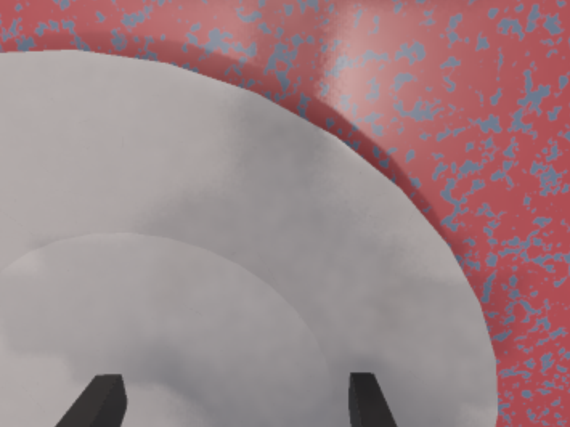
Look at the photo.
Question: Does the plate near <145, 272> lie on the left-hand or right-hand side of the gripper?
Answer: left

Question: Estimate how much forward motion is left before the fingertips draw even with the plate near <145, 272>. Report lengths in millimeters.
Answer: about 17 mm

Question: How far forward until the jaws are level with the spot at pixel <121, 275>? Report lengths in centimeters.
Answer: about 1.8 cm

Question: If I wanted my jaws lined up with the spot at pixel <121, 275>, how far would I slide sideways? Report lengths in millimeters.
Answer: left 26 mm

